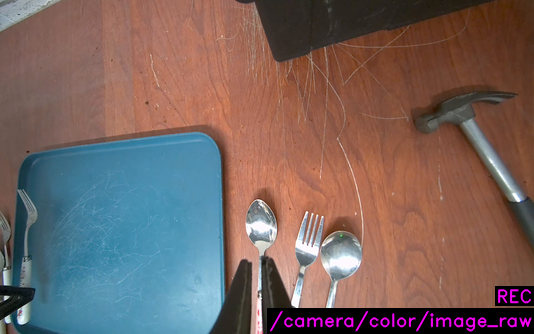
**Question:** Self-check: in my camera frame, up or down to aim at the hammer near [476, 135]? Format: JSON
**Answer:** {"result": "up"}

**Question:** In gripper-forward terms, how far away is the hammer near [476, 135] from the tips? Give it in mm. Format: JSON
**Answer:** {"result_mm": 90}

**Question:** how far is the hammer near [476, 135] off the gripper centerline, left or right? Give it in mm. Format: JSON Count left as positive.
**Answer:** {"left_mm": -181}

